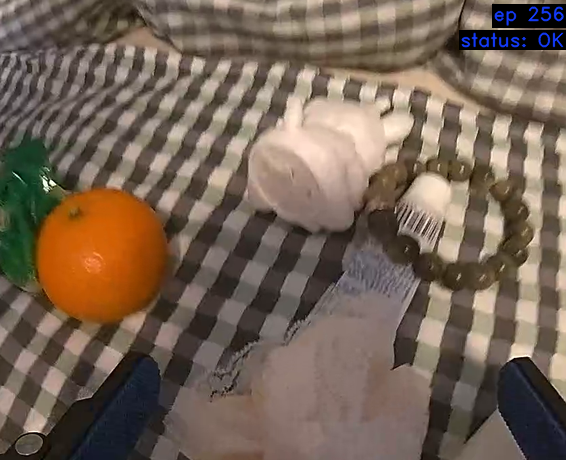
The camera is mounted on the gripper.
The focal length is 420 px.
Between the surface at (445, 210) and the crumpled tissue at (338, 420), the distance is 10.9 cm.
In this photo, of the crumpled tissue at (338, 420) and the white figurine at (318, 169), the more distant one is the white figurine.
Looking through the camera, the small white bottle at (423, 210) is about 16.7 cm away.
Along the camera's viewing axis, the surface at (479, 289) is 15.4 cm out.
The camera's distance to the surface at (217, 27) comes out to 24.1 cm.
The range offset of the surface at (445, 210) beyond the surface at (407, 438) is 7.1 cm.
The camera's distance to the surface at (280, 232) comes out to 18.1 cm.
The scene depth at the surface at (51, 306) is 16.3 cm.
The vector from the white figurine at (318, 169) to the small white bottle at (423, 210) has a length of 4.9 cm.
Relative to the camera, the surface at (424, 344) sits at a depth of 14.5 cm.
